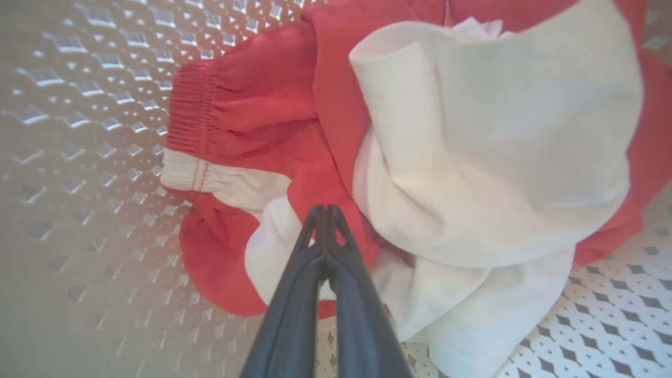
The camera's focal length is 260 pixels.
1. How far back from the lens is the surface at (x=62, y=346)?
The camera is 3.7 in from the surface at (x=62, y=346).
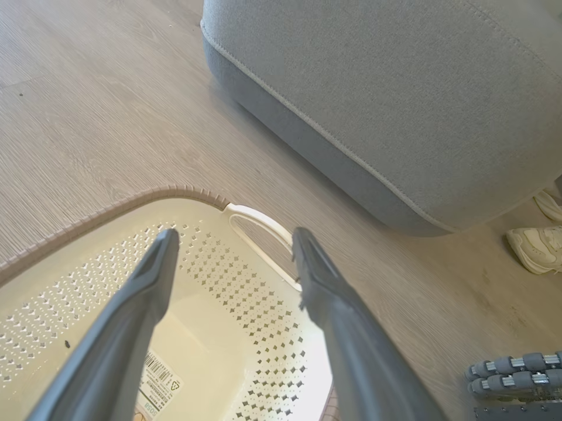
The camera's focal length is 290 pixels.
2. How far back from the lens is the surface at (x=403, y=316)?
The camera is 20.1 in from the surface at (x=403, y=316).
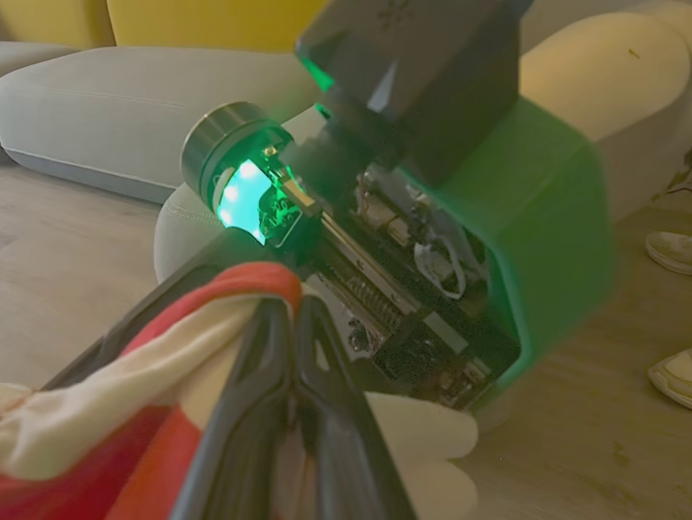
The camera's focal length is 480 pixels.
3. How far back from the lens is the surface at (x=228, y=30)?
The camera is 62.3 in from the surface at (x=228, y=30).
